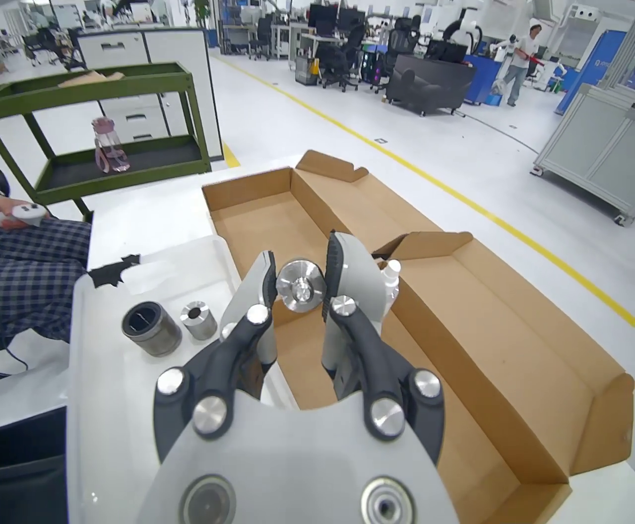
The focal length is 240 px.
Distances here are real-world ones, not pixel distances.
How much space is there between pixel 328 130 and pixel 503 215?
6.083 feet

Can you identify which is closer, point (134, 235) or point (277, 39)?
point (134, 235)

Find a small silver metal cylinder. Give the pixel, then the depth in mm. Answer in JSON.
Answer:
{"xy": [198, 320], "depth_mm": 323}

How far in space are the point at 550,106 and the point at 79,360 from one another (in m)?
8.341

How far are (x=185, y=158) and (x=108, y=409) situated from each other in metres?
1.085

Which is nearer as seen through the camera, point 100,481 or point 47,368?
point 100,481

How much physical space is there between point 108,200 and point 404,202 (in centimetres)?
74.4

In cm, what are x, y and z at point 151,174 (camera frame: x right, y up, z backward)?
(-62.3, 31.2, -94.7)

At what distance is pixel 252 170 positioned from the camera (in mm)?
682

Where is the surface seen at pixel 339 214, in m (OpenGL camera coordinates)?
(0.063, 0.074, -0.460)

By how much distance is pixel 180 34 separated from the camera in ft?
4.696

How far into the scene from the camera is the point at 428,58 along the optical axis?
3.023m

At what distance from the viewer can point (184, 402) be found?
0.067 meters

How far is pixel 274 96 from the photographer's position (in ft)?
10.990

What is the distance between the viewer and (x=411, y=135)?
2.663 meters

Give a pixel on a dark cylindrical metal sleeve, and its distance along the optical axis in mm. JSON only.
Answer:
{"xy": [151, 331], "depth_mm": 292}

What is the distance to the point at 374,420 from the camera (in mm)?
55

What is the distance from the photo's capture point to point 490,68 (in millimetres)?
3506

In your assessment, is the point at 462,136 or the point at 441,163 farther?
the point at 462,136
